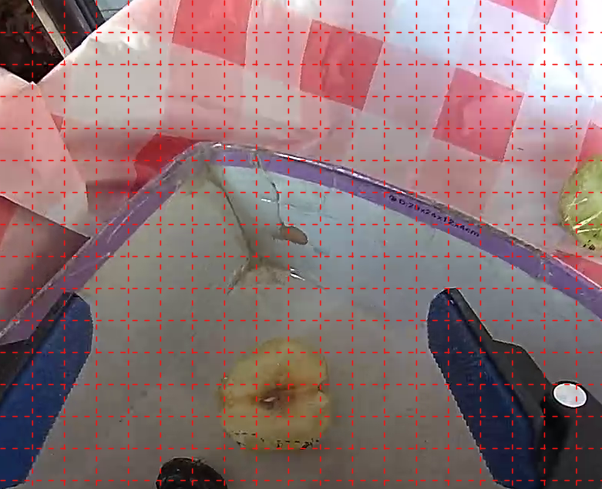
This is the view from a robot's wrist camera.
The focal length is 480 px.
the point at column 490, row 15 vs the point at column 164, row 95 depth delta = 4.3 centimeters
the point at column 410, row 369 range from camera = 26.3 centimeters
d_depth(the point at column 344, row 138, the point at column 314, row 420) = 12.1 centimeters
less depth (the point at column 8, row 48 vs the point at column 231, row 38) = The point at column 231, row 38
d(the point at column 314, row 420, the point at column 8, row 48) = 172.2 centimeters
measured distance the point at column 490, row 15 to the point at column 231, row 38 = 20.0 centimeters
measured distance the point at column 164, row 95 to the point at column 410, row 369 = 22.0 centimeters
